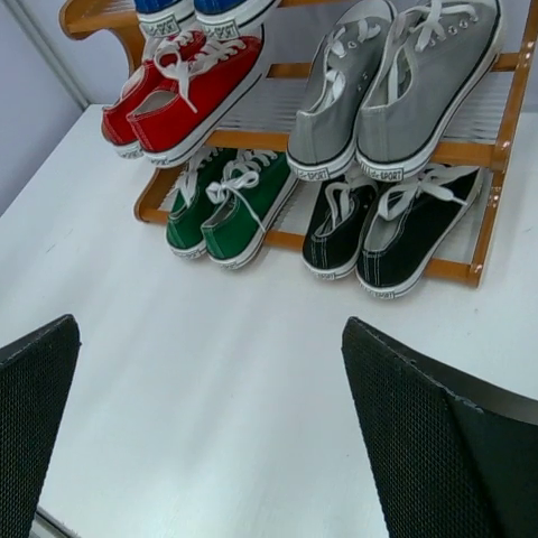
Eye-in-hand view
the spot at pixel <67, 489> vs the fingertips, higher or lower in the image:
lower
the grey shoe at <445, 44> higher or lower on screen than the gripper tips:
higher
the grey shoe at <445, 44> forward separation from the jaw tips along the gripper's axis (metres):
0.310
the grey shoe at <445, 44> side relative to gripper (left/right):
right
